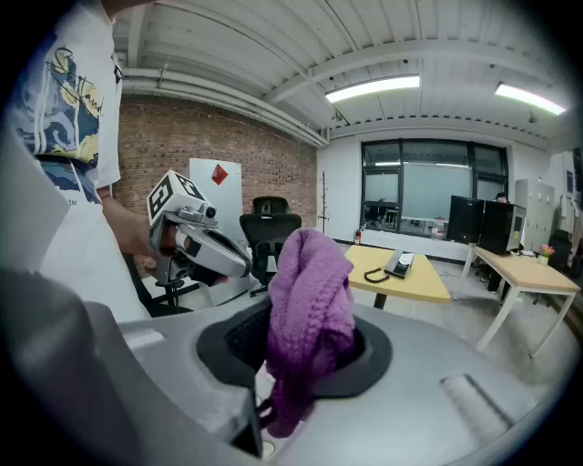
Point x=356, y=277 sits 0.6m from the camera.
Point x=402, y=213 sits 2.5m from the camera.
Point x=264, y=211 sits 0.9m from the camera.
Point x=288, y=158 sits 2.4m from the camera.
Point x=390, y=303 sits 1.3m from the camera.
